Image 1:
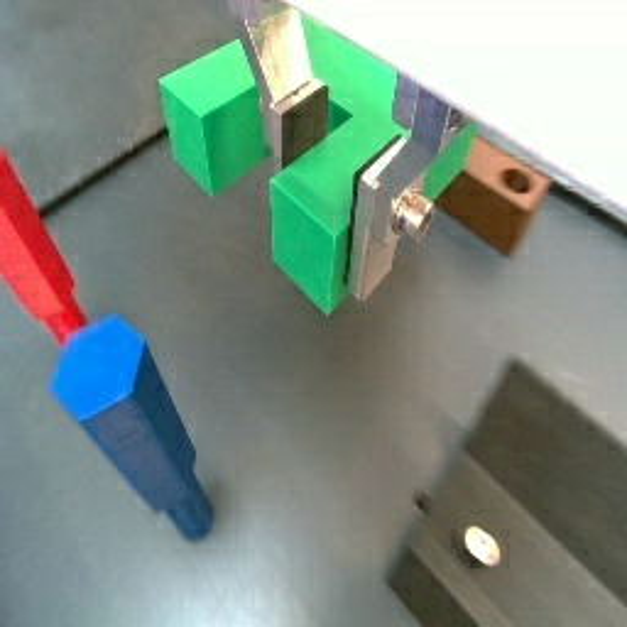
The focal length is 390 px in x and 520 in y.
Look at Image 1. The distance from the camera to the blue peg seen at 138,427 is 10cm.
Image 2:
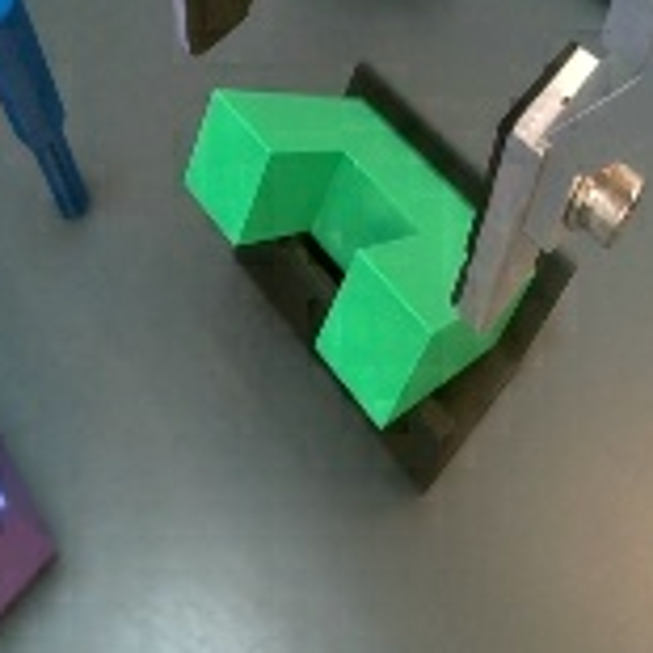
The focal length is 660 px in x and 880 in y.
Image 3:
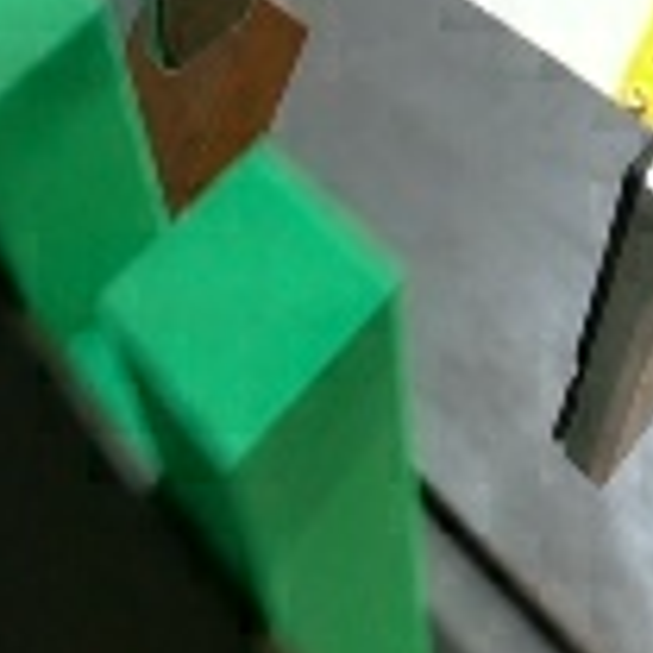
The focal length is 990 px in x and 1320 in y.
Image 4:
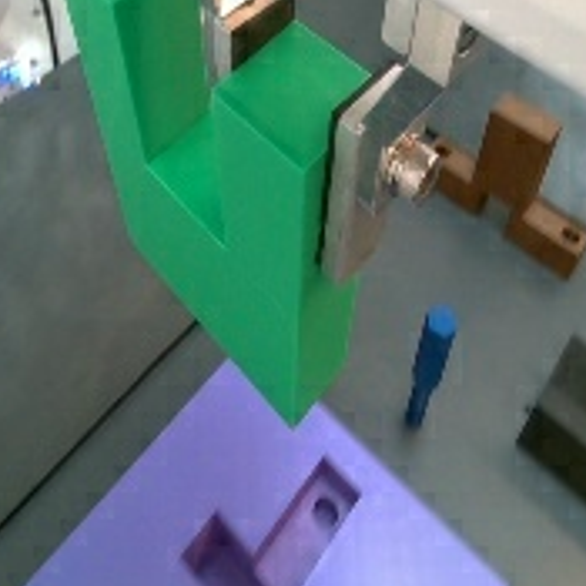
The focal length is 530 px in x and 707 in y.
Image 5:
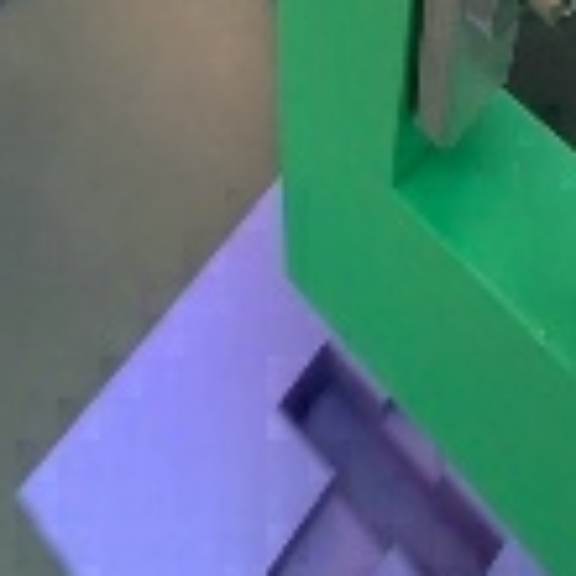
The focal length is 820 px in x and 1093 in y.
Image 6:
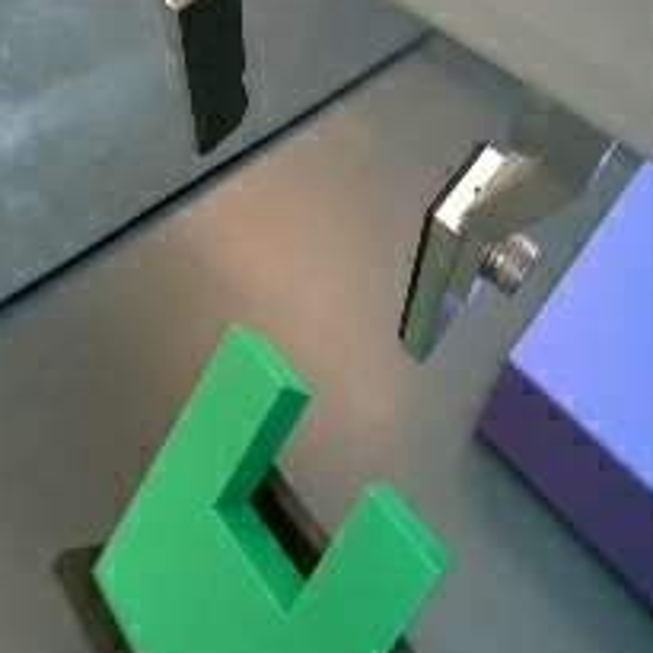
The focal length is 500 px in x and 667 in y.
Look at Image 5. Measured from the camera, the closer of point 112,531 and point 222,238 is point 112,531.
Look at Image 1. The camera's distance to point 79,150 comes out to 27cm.
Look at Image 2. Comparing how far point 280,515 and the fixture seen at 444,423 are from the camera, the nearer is the fixture seen at 444,423.
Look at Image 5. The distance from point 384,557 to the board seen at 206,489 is 8cm.
